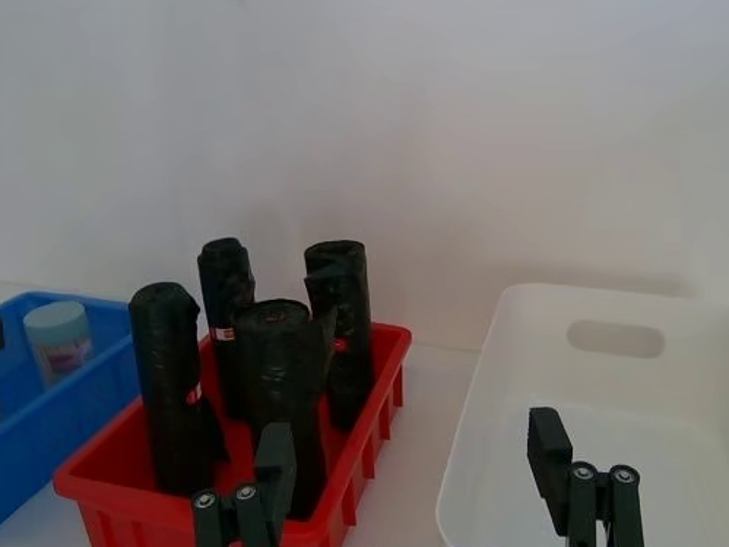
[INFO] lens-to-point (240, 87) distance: 583 mm
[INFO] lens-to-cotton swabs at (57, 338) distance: 525 mm
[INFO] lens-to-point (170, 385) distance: 388 mm
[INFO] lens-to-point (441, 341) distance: 627 mm
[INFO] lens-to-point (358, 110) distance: 552 mm
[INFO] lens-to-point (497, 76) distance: 497 mm
